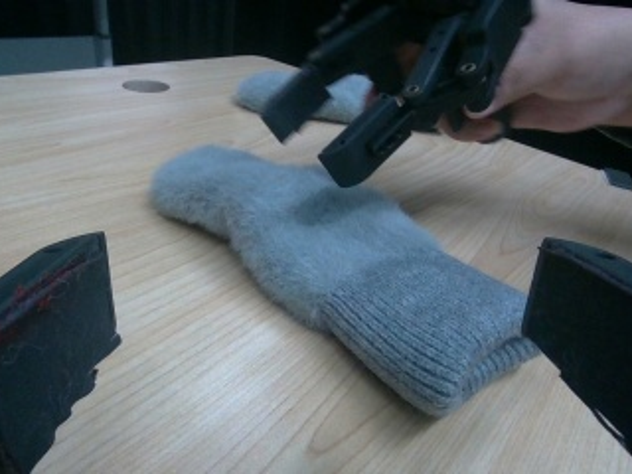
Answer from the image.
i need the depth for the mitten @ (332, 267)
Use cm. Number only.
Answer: 19.6
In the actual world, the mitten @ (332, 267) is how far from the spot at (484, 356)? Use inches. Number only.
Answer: 2.8
